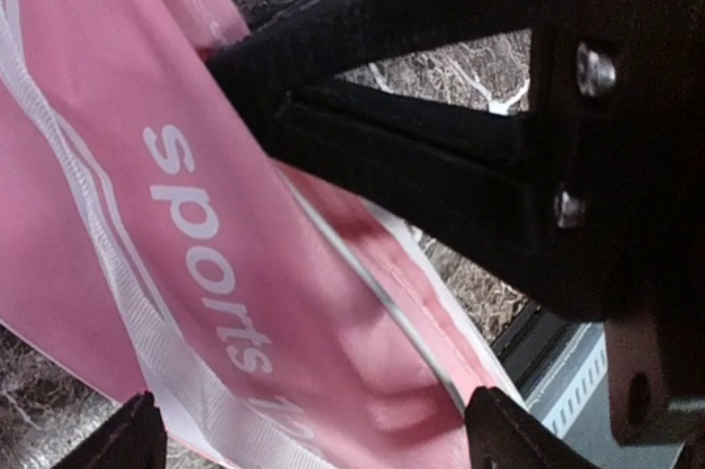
**To aim at the pink cover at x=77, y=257, where should the TCP go, across and up or down?**
left 7.9 cm, up 0.9 cm

**Along the direction of approach, how far does the pink cover lie ahead of the tips?**
5.0 cm

